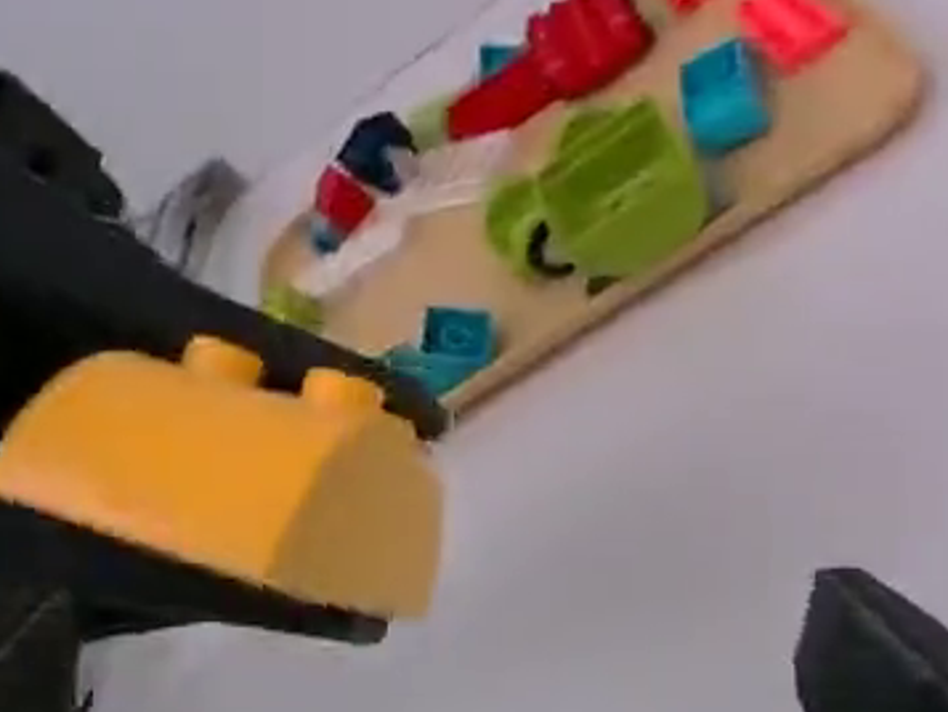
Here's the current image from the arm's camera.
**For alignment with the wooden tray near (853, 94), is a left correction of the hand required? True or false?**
false

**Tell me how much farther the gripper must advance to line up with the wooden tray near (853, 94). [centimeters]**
34.9 cm

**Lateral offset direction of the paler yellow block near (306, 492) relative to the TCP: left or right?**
left

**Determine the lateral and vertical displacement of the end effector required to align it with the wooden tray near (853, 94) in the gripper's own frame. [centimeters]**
right: 17.2 cm, down: 5.8 cm

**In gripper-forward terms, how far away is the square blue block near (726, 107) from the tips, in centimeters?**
36.8 cm

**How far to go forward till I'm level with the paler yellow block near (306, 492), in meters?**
0.006 m

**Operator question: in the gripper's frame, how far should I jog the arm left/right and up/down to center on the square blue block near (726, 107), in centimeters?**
right: 12.5 cm, down: 7.0 cm

